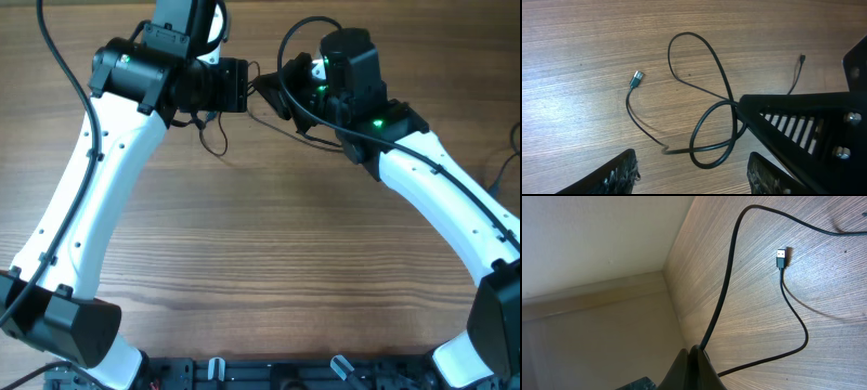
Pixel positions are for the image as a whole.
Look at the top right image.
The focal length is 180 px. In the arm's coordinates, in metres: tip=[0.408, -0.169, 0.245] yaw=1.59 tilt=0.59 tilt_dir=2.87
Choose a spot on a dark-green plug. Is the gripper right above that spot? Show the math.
Dark-green plug: pixel (637, 79)
Spot straight below the gripper: (669, 127)
Offset right in the image ≈ -0.063 m
Offset up in the image ≈ 0.091 m
Image right, in the arm's axes = (cos(yaw), sin(yaw)) = (cos(1.59), sin(1.59)) = (-0.019, 1.000)
Image up, in the arm's axes = (-sin(yaw), cos(yaw)) = (-1.000, -0.019)
Move = offset right × image right + offset up × image up = -0.063 × (-0.019, 1.000) + 0.091 × (-1.000, -0.019) = (-0.090, -0.065) m
Target = tip + move = (0.408, -0.169) + (-0.090, -0.065) = (0.318, -0.234) m
Distance to move = √((-0.090)² + (-0.065)²) = 0.111 m
Lined up (within 0.02 m)? 0.111 ≥ 0.02, so no
